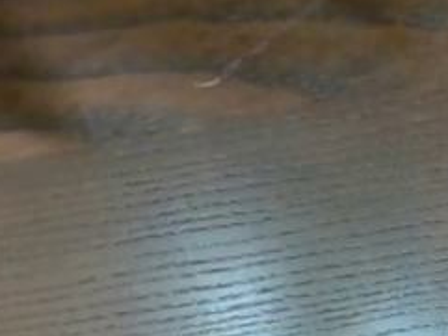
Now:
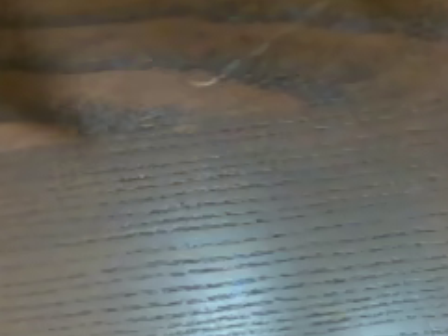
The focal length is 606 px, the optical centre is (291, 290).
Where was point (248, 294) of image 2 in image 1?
[258, 292]
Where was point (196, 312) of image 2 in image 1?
[207, 313]
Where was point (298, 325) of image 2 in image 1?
[310, 322]
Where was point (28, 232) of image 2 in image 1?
[38, 240]
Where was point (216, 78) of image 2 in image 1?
[219, 78]
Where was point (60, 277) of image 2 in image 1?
[71, 283]
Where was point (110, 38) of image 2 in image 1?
[111, 42]
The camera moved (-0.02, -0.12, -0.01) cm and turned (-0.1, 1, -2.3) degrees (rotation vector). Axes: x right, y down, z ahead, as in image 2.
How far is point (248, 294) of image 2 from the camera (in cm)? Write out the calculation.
In image 1: (258, 292)
Lens distortion: small
With the camera's turn undone = (258, 292) rotated by (0.1, -1, 2.3) degrees = (247, 289)
Disparity in y = 289 − 294 = -5 px, too small to triangulate
Depth ≈ 18.1 cm
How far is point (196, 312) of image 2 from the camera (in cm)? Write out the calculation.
In image 1: (207, 313)
Lens distortion: small
With the camera's turn undone = (207, 313) rotated by (0.1, -1, 2.3) degrees = (195, 308)
Disparity in y = 308 − 312 = -4 px, too small to triangulate
Depth ≈ 18.3 cm
